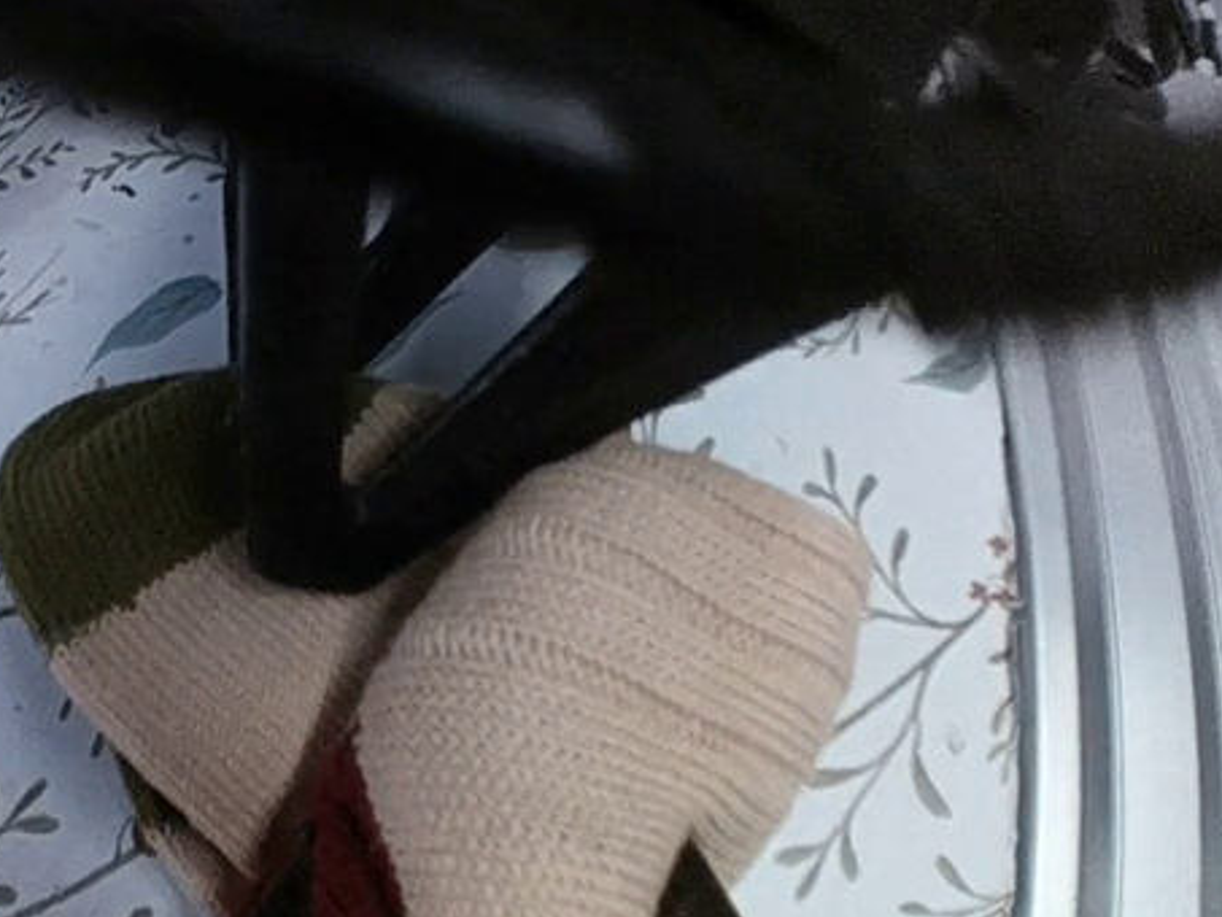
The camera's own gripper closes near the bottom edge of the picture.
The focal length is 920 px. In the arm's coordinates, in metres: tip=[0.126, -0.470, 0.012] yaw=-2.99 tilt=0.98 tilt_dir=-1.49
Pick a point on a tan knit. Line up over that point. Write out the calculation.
Tan knit: pixel (616, 683)
Spot straight below the gripper: (493, 878)
Error right in the image ≈ 0.008 m
Error up in the image ≈ 0.016 m
Image right, in the arm's axes = (cos(yaw), sin(yaw)) = (cos(-2.99), sin(-2.99)) = (-0.989, -0.151)
Image up, in the arm's axes = (-sin(yaw), cos(yaw)) = (0.151, -0.989)
Move = error right × image right + error up × image up = 0.008 × (-0.989, -0.151) + 0.016 × (0.151, -0.989) = (-0.005, -0.017) m
New position = tip + move = (0.126, -0.470) + (-0.005, -0.017) = (0.121, -0.487) m
Distance to move = √((-0.005)² + (-0.017)²) = 0.018 m
Lined up before moving (within 0.02 m)? 0.018 < 0.02, so yes
